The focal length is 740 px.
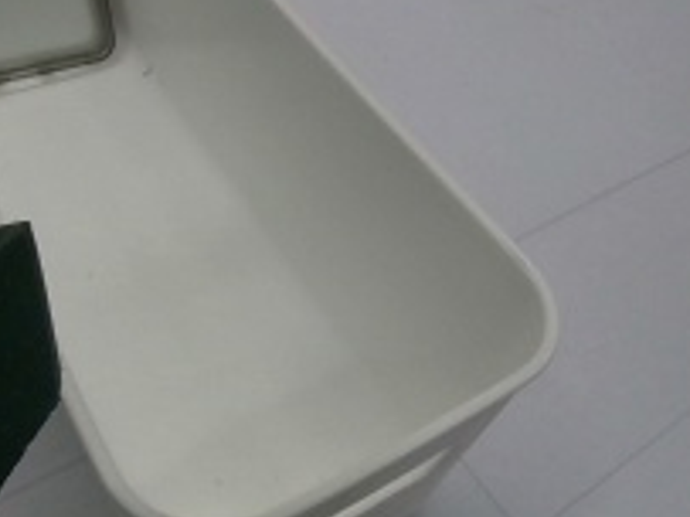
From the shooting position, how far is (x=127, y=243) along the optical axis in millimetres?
264

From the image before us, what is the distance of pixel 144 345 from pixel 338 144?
9.2 centimetres

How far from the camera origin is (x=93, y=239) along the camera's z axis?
26.3cm

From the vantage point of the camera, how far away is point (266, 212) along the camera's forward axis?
270mm

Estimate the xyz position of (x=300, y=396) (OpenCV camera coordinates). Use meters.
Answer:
(-0.014, 0.044, 0.235)

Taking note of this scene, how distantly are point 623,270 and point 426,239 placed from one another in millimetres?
141

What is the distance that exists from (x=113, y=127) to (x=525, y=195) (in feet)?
0.558

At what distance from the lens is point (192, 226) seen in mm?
272

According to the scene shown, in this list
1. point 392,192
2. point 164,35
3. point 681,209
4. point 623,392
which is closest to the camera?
point 392,192

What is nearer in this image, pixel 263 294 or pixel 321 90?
pixel 321 90

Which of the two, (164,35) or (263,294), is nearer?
(263,294)

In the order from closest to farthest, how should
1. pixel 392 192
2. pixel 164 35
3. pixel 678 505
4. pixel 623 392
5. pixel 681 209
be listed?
1. pixel 392 192
2. pixel 678 505
3. pixel 623 392
4. pixel 164 35
5. pixel 681 209

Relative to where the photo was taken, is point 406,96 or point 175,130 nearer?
point 175,130

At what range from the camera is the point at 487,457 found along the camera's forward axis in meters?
0.233

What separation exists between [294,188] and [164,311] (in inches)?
2.35

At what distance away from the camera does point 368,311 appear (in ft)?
0.742

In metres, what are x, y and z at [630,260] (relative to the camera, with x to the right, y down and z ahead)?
(0.117, 0.001, 0.298)

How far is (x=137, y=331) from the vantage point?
9.54 inches

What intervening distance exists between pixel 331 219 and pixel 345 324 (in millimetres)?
38

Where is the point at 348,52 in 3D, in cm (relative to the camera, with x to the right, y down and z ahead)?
(0.2, -9.7, 35.7)

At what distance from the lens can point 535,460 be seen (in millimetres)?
234

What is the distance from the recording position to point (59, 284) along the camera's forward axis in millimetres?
249
